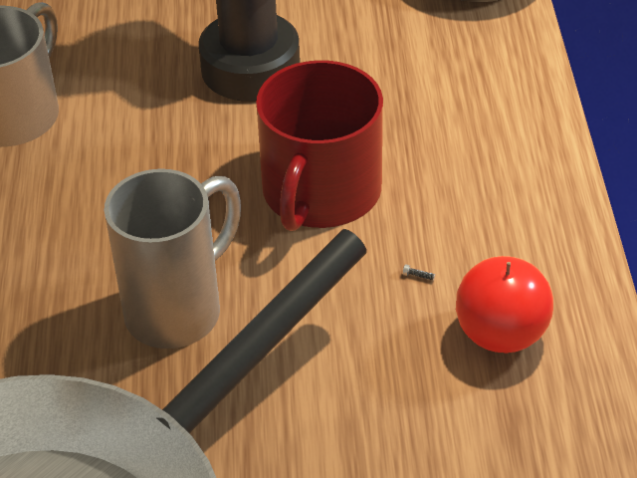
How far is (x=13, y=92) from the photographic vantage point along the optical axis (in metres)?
1.05

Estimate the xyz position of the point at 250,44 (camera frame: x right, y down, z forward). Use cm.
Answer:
(-5.2, -14.8, 109.5)

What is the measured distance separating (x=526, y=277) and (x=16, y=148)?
41.3 centimetres

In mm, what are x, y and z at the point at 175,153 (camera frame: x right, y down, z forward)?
(-108, -64, 1080)

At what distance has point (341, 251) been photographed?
0.91 metres

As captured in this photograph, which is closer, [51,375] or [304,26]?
[51,375]

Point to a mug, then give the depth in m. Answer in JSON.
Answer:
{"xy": [173, 266], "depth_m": 0.894}

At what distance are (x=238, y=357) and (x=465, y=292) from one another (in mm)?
154

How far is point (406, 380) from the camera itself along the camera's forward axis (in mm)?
926

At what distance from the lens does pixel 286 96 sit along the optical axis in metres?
1.03

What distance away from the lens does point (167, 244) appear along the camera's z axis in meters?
0.88

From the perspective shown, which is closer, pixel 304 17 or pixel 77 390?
pixel 77 390

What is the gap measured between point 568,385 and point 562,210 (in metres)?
0.16

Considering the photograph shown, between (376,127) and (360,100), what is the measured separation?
0.174 ft

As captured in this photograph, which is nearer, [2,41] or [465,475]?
[465,475]

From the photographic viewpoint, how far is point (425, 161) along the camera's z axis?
1068mm

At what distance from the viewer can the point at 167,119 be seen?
1107mm

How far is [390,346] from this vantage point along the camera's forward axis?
946 mm
